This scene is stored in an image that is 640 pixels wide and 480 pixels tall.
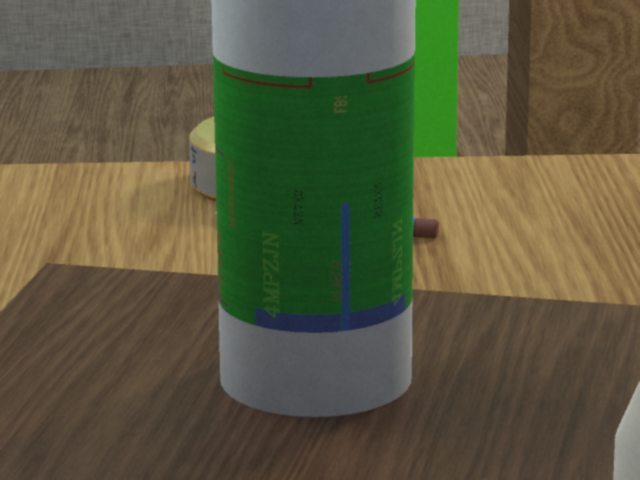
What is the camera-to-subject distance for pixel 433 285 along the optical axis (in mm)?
1099

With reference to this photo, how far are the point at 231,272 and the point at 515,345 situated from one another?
0.157 metres

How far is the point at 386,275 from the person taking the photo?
0.938 metres

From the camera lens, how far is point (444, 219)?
1194mm

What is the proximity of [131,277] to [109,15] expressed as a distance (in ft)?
9.337

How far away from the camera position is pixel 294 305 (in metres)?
0.930

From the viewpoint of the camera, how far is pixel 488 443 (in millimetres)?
920

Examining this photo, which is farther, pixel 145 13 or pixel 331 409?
pixel 145 13

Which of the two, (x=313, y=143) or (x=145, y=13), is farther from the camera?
(x=145, y=13)

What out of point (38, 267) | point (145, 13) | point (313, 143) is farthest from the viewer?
point (145, 13)

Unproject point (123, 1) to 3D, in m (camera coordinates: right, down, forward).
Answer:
(-0.357, -0.434, 3.904)

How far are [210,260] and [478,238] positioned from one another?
0.147 metres

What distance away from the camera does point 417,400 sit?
0.963 m

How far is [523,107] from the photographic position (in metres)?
2.510

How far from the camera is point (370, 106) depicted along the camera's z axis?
90.6cm

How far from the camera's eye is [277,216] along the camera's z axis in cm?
91.8

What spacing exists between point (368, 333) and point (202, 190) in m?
0.306

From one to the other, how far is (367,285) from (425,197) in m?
0.304

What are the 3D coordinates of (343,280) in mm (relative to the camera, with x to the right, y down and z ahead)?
(10, 17, 927)

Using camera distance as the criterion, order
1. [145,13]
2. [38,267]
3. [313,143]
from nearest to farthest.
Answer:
[313,143] < [38,267] < [145,13]

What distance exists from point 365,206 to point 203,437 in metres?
0.122

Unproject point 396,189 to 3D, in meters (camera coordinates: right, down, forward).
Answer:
(0.033, -0.022, 0.930)

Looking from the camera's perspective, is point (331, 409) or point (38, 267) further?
point (38, 267)
